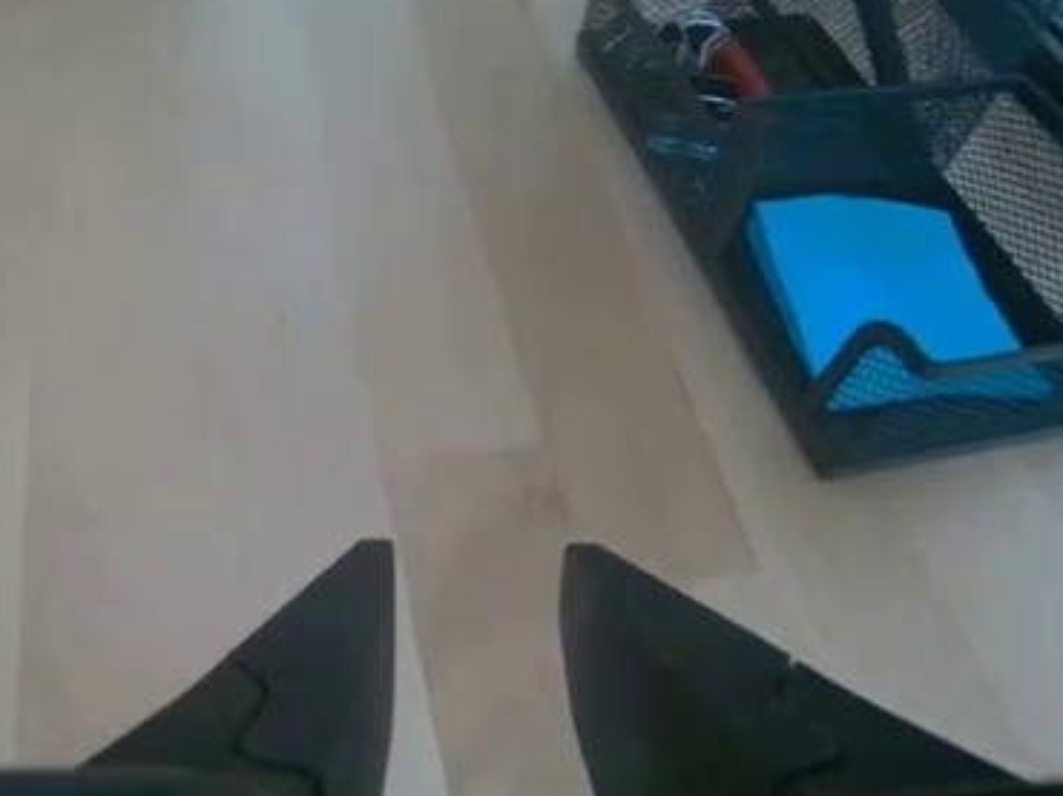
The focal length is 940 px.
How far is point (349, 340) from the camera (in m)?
0.280
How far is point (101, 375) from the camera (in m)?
0.266
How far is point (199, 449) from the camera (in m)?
0.254
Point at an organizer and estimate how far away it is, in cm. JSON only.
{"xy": [949, 139], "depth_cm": 30.4}
